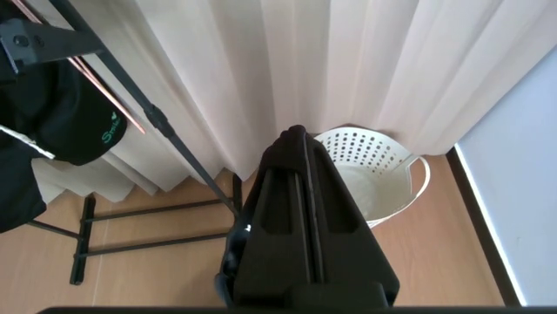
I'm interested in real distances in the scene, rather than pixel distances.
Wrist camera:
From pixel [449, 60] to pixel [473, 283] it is ninety-two centimetres.
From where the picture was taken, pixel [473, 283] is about one hundred sixteen centimetres away.
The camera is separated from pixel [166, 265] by one hundred twenty-nine centimetres.
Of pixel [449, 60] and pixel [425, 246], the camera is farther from pixel [425, 246].
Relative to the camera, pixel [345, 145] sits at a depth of one hundred twenty-four centimetres.
